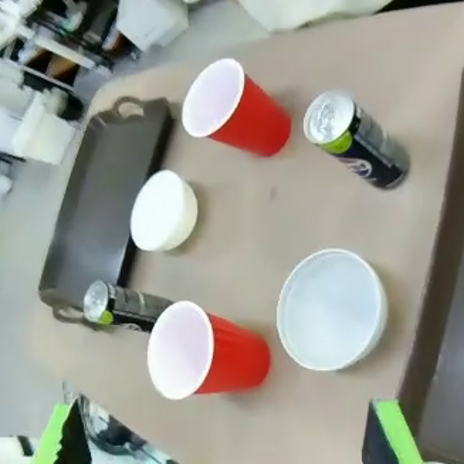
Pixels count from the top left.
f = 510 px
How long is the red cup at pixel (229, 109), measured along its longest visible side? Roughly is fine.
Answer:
13 cm
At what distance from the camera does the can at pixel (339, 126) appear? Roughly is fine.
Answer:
41 cm
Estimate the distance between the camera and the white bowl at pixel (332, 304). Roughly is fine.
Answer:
51 cm
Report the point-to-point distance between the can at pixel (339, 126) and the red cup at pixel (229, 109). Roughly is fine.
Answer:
17 cm
